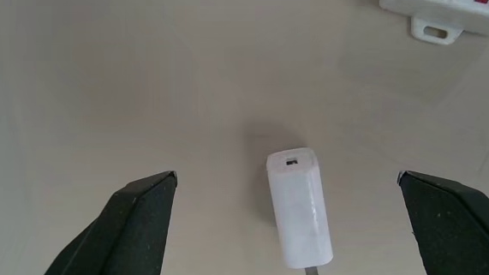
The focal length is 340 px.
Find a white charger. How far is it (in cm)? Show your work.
Pixel: (299, 218)
Edge pixels: (275, 218), (326, 209)
Size in the image = sqrt((326 - 275)**2 + (218 - 209)**2) = 52 px
Physical size ~ 2.2 cm
Distance from the camera = focal length * physical size / size in the image = 340 * 2.2 / 52 = 14.4 cm
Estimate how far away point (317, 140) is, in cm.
16.3
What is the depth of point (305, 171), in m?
0.137
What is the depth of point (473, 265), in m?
0.069
